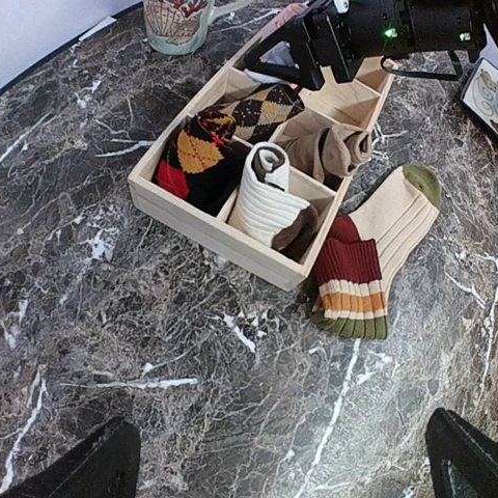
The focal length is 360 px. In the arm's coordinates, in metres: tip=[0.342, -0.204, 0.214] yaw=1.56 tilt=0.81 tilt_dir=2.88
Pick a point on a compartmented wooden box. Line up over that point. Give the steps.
Compartmented wooden box: pixel (355, 103)
Where the gripper would land: (223, 399)
Offset right in the picture ≈ 0.131 m
Offset up in the picture ≈ 0.304 m
Picture right, in the arm's axes = (cos(yaw), sin(yaw)) = (cos(1.56), sin(1.56)) = (0.011, 1.000)
Picture up, in the arm's axes = (-sin(yaw), cos(yaw)) = (-1.000, 0.011)
Move = offset right × picture right + offset up × picture up = 0.131 × (0.011, 1.000) + 0.304 × (-1.000, 0.011) = (-0.303, 0.134) m
Goal = tip + move = (0.342, -0.204) + (-0.303, 0.134) = (0.039, -0.070) m
Length of the move = √((-0.303)² + 0.134²) = 0.331 m
Lined up to begin with (within 0.02 m)? 0.331 ≥ 0.02, so no
